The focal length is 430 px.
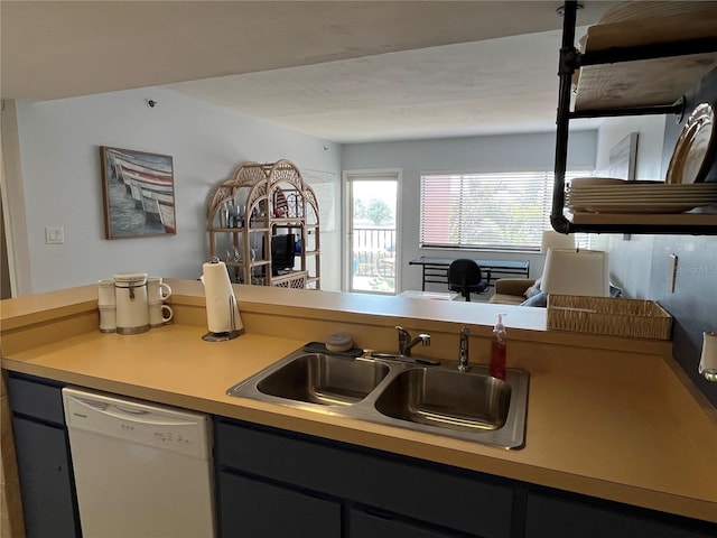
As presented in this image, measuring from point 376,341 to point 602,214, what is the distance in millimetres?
880

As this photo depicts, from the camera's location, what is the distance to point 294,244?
4945mm

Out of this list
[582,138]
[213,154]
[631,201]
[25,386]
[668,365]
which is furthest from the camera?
[582,138]

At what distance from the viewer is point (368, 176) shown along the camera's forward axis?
264 inches

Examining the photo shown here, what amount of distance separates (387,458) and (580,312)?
79cm

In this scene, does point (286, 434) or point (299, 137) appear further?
point (299, 137)

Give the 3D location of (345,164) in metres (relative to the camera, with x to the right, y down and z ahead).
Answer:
(-0.20, -1.64, 6.76)

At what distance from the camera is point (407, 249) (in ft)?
21.3

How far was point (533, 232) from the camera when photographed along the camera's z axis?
5.80 meters

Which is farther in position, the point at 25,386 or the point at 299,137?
the point at 299,137

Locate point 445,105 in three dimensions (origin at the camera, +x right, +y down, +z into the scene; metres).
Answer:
(0.85, -1.59, 4.20)

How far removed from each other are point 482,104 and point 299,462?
3.90 metres

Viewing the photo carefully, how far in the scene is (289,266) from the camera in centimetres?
488

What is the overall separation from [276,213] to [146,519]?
3.66 meters

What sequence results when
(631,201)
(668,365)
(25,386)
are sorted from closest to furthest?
(631,201) < (668,365) < (25,386)

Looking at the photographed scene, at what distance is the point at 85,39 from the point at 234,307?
1296mm

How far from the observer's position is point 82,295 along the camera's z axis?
77.9 inches

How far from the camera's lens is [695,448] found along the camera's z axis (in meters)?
0.95

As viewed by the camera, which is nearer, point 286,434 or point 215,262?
point 286,434

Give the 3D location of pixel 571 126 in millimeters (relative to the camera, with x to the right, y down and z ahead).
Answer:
(2568, -1719, 5184)

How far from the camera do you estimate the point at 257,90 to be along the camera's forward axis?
3598 mm

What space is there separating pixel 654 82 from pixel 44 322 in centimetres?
220

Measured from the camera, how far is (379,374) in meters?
1.50
